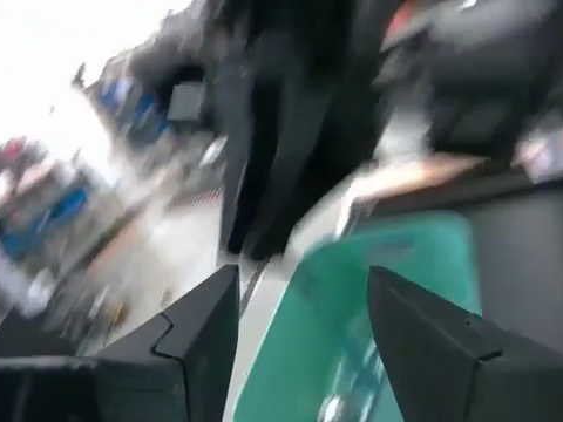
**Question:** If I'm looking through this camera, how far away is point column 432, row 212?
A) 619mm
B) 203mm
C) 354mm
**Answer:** A

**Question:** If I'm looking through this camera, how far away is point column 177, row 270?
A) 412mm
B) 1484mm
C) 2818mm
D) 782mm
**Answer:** C

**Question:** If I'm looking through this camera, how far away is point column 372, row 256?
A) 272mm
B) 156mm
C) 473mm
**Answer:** C

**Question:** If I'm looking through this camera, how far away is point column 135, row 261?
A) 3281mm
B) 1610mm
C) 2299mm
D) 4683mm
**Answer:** A

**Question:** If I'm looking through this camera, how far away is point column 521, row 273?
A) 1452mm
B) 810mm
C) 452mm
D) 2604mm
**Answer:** C

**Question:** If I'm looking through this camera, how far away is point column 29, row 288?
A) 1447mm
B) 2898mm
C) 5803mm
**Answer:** B

